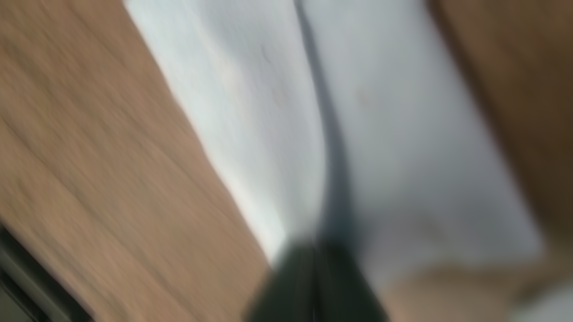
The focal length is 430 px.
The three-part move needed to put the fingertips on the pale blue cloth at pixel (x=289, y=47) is 0.6 centimeters left, 4.6 centimeters up and 1.6 centimeters forward.
